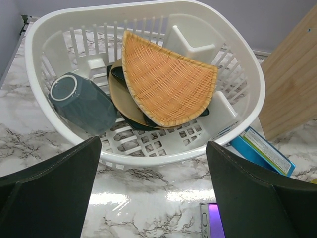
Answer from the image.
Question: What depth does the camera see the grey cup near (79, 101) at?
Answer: 297 millimetres

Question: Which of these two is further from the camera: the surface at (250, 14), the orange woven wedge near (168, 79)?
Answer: the surface at (250, 14)

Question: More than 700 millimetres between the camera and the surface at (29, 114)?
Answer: nope

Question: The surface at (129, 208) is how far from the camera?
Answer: 367 millimetres

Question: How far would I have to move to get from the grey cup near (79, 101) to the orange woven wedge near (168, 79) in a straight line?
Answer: 213 millimetres

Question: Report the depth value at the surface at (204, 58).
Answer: 478 millimetres

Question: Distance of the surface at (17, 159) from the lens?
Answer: 365 millimetres

